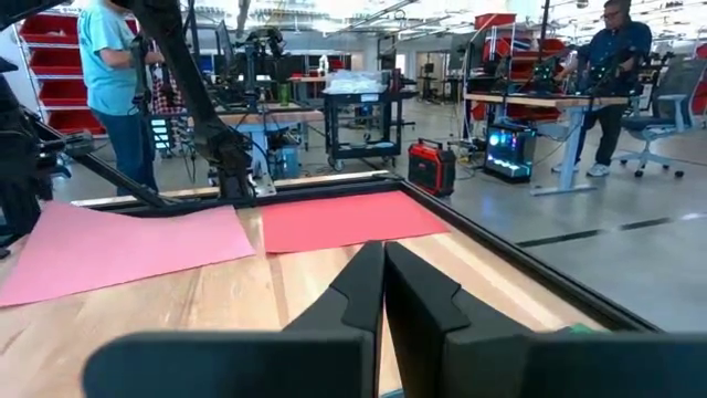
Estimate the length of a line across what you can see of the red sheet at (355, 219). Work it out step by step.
Real span ≈ 30.6 cm
Edges: (263, 231), (427, 210)
Span in the image = √((427 − 263)² + (231 − 210)²) = 165 px
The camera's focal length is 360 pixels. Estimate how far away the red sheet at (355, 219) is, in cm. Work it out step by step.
Depth = focal length × real span ÷ span in the image = 360 × 30.6 ÷ 165 = 66.8 cm
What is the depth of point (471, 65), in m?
3.881
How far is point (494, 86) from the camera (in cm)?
366.0
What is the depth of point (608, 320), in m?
0.363
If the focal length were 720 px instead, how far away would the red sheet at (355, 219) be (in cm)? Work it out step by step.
Depth = focal length × real span ÷ span in the image = 720 × 30.6 ÷ 165 = 133.5 cm
